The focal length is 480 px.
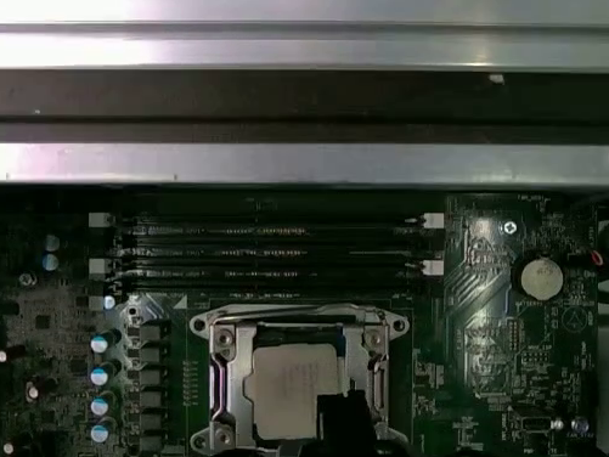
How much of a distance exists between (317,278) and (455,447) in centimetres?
10.5

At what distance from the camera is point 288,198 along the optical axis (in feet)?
0.74

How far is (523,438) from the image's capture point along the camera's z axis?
0.23 metres

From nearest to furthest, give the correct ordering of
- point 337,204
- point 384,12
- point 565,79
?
point 565,79 → point 337,204 → point 384,12

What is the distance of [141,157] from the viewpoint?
79 millimetres

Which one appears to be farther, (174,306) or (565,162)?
(174,306)

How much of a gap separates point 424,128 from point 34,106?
0.208 ft

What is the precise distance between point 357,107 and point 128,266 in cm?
17.5

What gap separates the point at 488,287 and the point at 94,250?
18.1 cm

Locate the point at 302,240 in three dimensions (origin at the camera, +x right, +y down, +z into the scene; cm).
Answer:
(-0.1, 0.5, 22.6)

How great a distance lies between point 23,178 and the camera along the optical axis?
80 mm

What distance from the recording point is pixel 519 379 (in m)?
0.23

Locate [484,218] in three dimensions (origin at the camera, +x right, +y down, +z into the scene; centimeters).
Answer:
(8.5, -0.5, 22.7)

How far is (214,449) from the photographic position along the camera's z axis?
0.22 meters

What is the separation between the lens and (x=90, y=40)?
0.25 meters

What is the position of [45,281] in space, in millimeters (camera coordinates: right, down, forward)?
(-122, 25, 229)

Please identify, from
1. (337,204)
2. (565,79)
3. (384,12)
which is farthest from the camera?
(384,12)

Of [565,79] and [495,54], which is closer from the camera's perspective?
[565,79]

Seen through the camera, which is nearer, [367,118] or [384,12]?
[367,118]

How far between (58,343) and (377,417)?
0.504 feet

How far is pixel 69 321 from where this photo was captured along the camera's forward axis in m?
0.23

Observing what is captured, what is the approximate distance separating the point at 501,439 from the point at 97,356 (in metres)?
0.20

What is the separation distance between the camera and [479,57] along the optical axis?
0.828 ft
